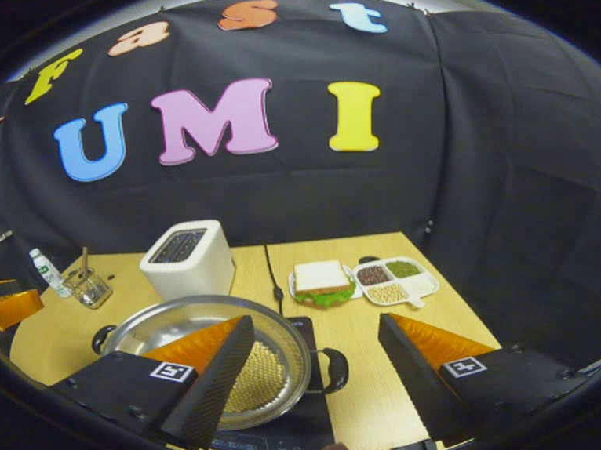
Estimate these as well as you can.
[request] Suppose the robot spins its wrist half a turn around the camera's viewing axis. Would the white toaster seen at column 187, row 265 then appear left or right of the sandwich seen at column 323, row 284?
[reply] Right.
[request] Putting the sandwich seen at column 323, row 284 and the white toaster seen at column 187, row 265 in a lunchbox without changing their sideways order in the image, on which side does the white toaster seen at column 187, row 265 end up: left or right?
[reply] Left.
